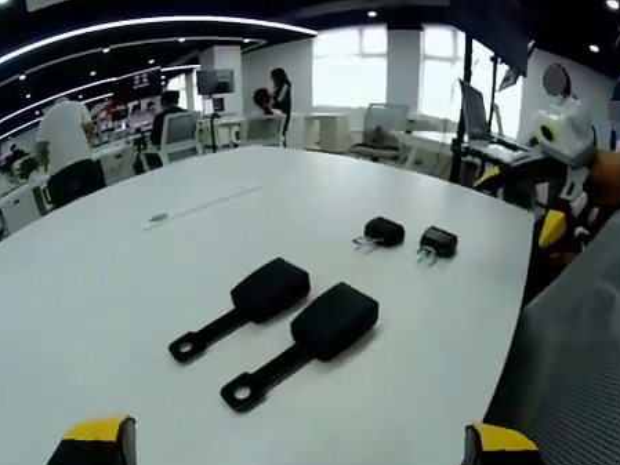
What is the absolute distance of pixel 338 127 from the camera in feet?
12.74

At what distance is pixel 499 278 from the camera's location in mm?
335

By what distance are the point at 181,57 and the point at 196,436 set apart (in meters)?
6.77

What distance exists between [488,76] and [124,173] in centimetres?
418.2

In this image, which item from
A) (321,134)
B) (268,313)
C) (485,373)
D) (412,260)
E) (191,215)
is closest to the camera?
(485,373)

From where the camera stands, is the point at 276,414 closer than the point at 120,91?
Yes

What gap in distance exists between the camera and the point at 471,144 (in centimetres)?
92.0

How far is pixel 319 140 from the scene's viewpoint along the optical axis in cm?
409.1

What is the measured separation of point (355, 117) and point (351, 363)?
4.77 metres

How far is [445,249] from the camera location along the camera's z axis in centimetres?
38.1

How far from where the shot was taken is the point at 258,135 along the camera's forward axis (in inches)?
112.52

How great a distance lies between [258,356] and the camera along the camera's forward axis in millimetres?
232

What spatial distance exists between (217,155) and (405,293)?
3.378 feet

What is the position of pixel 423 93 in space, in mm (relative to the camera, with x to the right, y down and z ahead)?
(1627, -2091, 3712)

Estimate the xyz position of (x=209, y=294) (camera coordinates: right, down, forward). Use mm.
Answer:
(-114, 68, 312)

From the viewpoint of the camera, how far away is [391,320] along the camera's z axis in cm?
27.1

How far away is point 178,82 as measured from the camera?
540.4cm

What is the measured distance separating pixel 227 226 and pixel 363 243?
0.743 ft

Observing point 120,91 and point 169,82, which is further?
point 169,82

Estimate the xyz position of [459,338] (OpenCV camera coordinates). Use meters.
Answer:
(0.146, 0.097, 0.244)

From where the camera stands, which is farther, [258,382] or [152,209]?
[152,209]

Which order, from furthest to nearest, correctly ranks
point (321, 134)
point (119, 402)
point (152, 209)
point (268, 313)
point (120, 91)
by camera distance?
point (321, 134) → point (120, 91) → point (152, 209) → point (268, 313) → point (119, 402)

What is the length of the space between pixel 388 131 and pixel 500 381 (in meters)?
2.83
